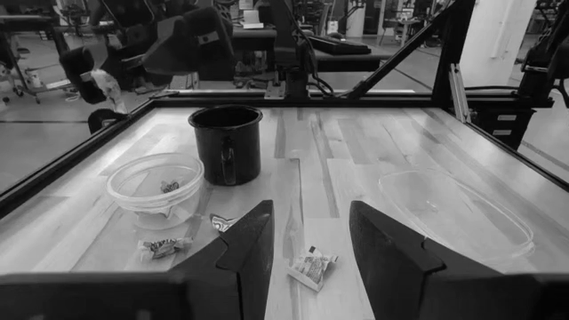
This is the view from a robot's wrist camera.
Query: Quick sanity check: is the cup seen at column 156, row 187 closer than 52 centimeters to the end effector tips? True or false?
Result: True
